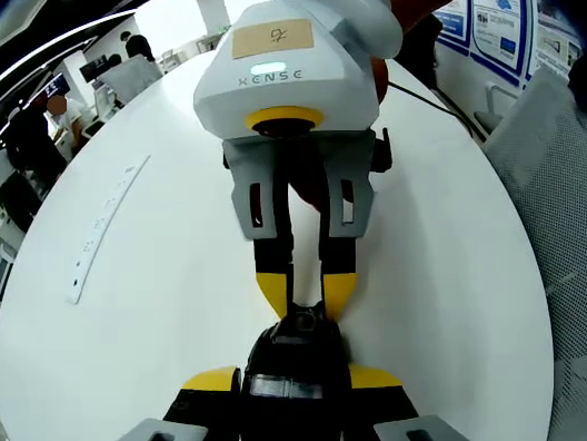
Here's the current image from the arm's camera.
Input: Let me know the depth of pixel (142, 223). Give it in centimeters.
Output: ~27.2 centimeters
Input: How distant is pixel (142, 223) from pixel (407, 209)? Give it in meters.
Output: ~0.321 meters
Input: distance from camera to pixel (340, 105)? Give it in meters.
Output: ~0.072 meters
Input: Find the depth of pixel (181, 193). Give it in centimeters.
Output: ~29.1 centimeters
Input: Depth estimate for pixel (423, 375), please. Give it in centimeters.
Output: ~12.6 centimeters
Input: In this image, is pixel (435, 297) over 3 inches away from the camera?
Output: yes
